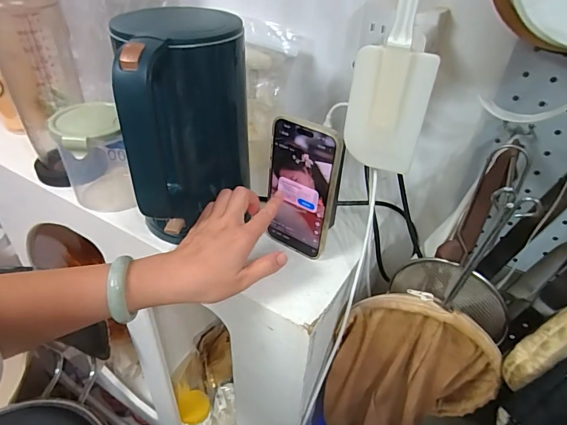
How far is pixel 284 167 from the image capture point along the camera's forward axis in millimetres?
441

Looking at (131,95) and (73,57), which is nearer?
(131,95)

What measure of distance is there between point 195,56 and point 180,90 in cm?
3.5

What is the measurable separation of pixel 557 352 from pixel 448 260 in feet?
0.441

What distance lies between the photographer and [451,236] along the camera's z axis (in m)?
0.457

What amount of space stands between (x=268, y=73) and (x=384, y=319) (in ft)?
1.156

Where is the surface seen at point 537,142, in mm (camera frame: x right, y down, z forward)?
(273, -75, 429)

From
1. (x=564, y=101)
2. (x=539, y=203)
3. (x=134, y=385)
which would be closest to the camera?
(x=564, y=101)

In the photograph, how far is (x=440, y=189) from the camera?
0.528 metres

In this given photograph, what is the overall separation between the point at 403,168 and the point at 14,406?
2.915ft

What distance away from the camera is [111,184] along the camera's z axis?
22.89 inches

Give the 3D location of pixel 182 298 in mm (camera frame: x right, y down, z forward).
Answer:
(-94, 80, 370)

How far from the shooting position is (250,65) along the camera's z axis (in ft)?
1.785

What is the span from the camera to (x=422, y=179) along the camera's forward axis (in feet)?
1.784

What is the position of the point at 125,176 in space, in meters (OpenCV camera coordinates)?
(-0.236, -0.054, 0.593)

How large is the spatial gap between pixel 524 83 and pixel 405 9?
0.190 m

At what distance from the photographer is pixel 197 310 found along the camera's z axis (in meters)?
0.882

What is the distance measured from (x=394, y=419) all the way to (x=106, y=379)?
30.65 inches

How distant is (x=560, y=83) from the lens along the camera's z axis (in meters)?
0.395

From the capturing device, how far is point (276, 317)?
0.420 metres

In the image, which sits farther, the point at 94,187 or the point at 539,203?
the point at 94,187

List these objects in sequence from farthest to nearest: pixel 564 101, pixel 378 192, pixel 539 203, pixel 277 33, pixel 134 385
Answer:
pixel 134 385, pixel 378 192, pixel 277 33, pixel 539 203, pixel 564 101

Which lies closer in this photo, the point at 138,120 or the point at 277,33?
the point at 138,120
